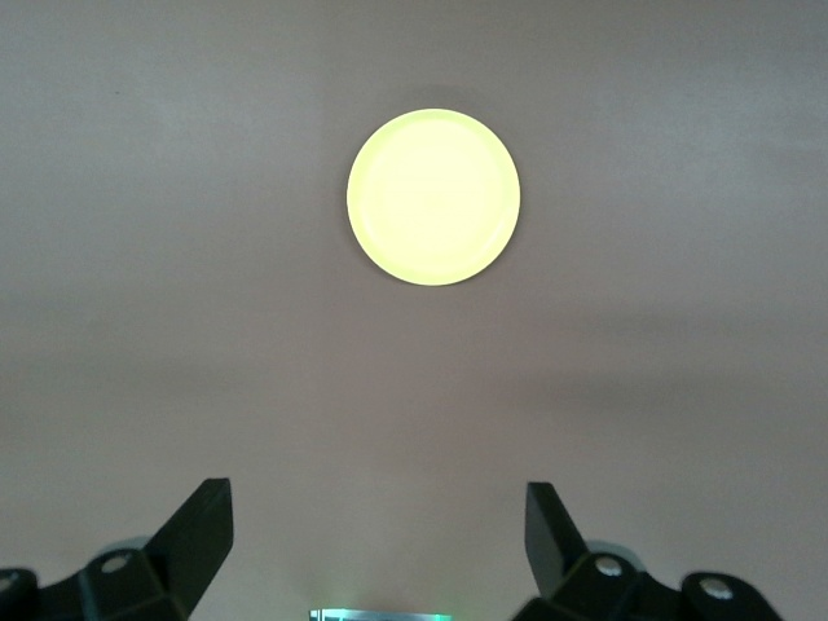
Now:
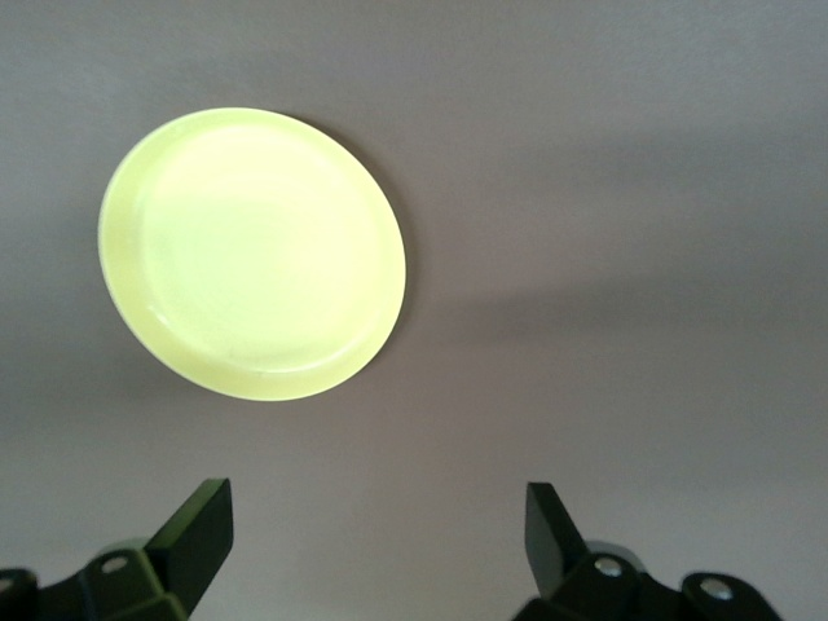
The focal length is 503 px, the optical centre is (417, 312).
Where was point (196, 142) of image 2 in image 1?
[416, 126]
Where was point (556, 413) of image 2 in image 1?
[590, 326]
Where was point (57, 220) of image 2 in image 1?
[321, 157]
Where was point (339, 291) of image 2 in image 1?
[475, 224]
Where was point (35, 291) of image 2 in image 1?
[292, 198]
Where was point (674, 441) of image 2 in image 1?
[661, 358]
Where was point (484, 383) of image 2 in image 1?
[548, 299]
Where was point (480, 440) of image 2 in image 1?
[539, 339]
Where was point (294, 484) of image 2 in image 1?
[413, 354]
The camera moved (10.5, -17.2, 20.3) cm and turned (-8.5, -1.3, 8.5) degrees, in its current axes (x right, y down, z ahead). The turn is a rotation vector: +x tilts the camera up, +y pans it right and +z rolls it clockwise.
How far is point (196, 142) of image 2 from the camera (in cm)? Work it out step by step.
Match in image 1: (416, 126)
Lens distortion: small
Corrected for the turn = (416, 126) rotated by (8.5, 1.3, -8.5) degrees = (393, 37)
Disparity in x = 393 - 196 = 197 px
Pixels from centre = 393 - 417 = -24 px
Depth = (focal length * move right - pixels from centre * move ahead) / disparity = (503 * 10.5 - (-24) * 20.3) / 197 = (5281.5 - (-487.2)) / 197 = 5768.7 / 197 = 29.3 cm
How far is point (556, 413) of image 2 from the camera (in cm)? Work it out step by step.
Match in image 1: (590, 326)
Lens distortion: small
Corrected for the turn = (590, 326) rotated by (8.5, 1.3, -8.5) degrees = (599, 224)
Disparity in y = 224 - 413 = -189 px
Pixels from centre = 224 - 312 = -88 px
Depth = (focal length * move down - pixels from centre * move ahead) / disparity = (503 * (-17.2) - (-88) * 20.3) / (-189) = (-8651.6 - (-1786.4)) / (-189) = -6865.2 / (-189) = 36.3 cm
